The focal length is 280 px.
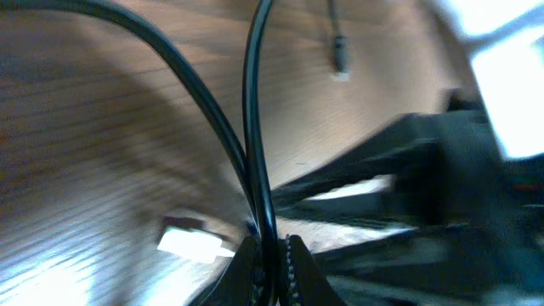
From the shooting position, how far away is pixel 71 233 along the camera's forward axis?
0.107 metres

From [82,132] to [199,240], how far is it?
0.253ft

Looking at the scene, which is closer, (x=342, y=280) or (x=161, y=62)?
(x=342, y=280)

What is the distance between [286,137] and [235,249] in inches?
3.26

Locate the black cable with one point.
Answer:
(252, 127)

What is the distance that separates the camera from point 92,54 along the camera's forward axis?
0.363 feet

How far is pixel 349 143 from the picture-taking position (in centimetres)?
26.7

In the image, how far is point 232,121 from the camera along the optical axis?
0.164 meters

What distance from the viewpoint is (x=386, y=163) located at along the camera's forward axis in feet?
0.376

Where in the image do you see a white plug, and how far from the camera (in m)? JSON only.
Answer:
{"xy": [191, 242], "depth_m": 0.146}

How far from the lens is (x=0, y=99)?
92 millimetres

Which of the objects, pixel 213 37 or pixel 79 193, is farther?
pixel 213 37

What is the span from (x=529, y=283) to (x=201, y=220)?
132 mm

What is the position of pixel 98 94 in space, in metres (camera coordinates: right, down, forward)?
(-0.072, -0.024, 0.113)

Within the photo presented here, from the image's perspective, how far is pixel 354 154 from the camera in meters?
0.116

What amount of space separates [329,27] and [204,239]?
0.196 m

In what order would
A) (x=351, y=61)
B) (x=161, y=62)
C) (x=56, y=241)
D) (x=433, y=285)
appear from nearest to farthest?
(x=433, y=285), (x=56, y=241), (x=161, y=62), (x=351, y=61)

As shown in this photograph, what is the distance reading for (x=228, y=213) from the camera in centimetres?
16.3

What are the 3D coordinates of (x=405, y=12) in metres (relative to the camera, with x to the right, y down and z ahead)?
(0.177, -0.190, 0.368)
